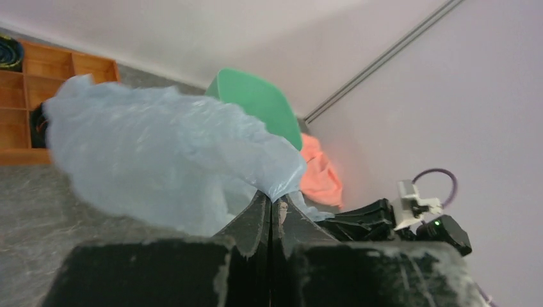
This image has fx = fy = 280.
Give a pixel on any bin, and its distance along the optical axis in m. (259,103), 0.712 metres
